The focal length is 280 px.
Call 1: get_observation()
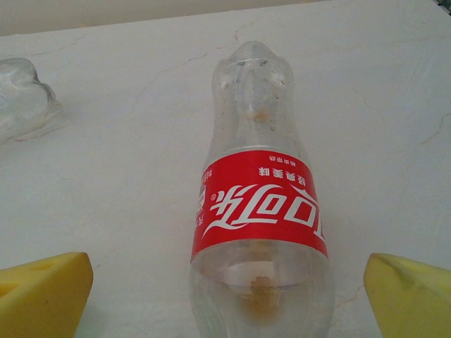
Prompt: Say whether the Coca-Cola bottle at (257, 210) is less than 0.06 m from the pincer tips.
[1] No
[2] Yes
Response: 2

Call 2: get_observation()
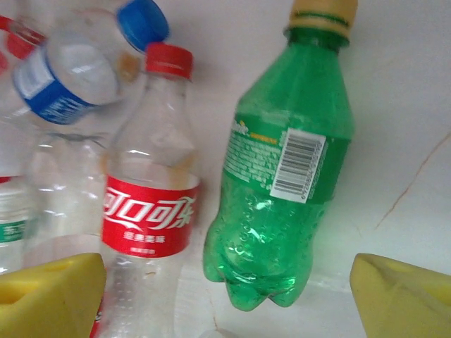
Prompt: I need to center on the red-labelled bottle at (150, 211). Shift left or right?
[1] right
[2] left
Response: 2

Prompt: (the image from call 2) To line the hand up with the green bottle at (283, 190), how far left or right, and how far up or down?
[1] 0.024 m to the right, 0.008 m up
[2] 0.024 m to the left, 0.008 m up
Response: 1

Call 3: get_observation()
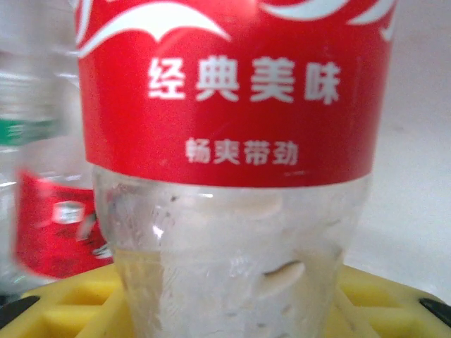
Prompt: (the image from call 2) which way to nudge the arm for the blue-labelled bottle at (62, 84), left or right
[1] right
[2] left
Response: 2

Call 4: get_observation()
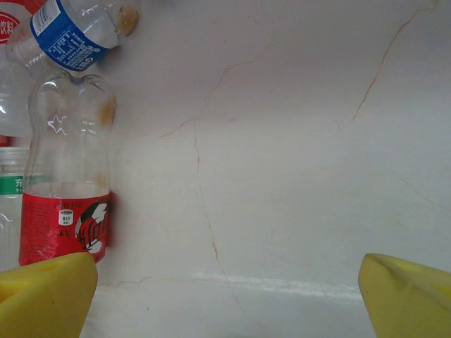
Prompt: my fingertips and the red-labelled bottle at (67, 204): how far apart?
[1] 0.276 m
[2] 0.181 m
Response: 2

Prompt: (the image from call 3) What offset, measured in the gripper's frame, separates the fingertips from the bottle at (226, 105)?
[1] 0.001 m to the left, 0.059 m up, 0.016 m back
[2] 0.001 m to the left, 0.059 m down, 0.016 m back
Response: 1

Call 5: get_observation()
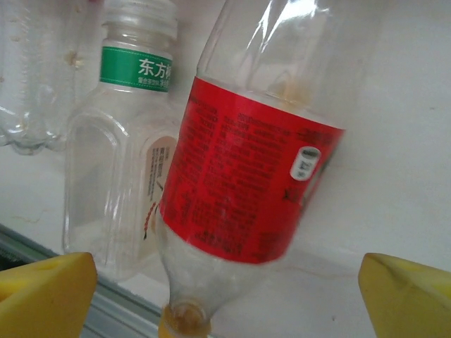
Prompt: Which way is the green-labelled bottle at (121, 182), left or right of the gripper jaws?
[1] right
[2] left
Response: 2

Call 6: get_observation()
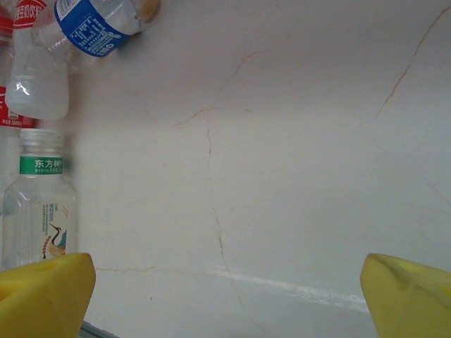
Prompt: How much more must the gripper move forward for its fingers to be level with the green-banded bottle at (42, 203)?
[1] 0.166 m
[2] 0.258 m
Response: 1

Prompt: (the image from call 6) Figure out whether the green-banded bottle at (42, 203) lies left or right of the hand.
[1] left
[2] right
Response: 1

